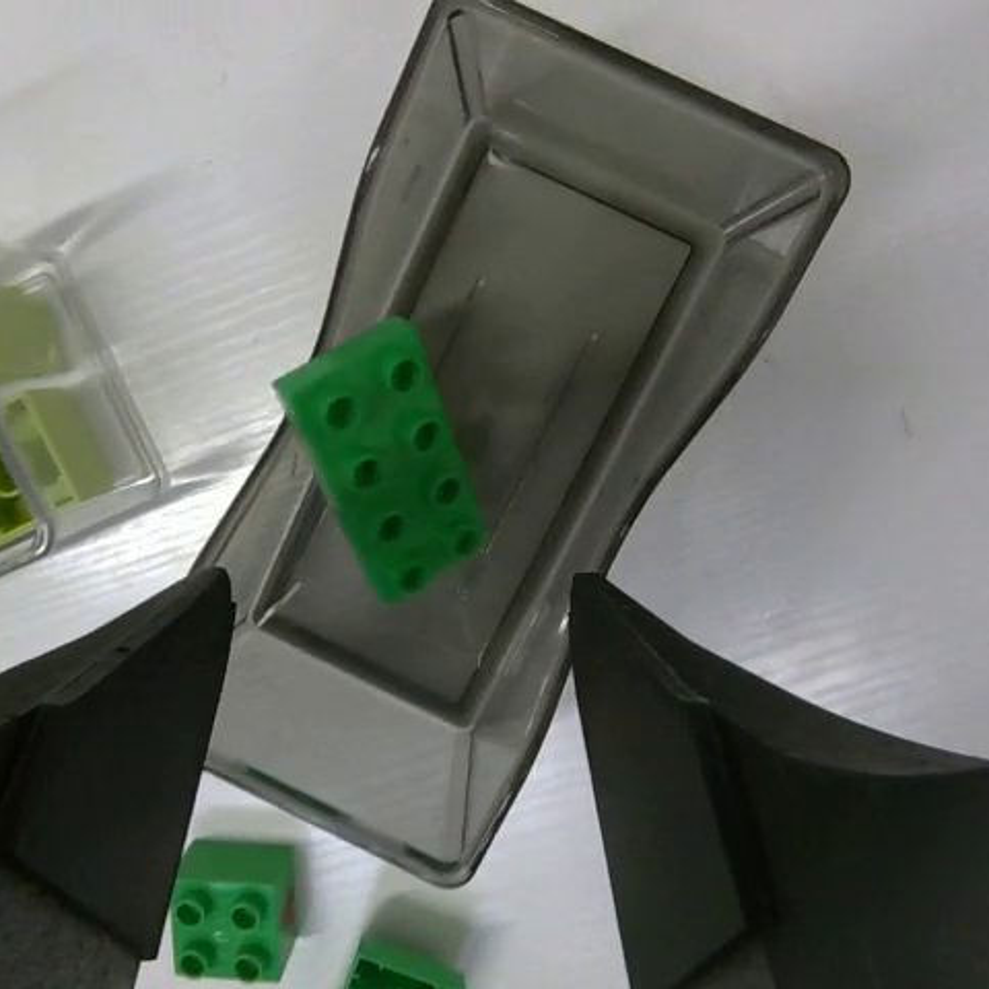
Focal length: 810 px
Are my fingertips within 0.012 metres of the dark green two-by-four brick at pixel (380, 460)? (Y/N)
N.
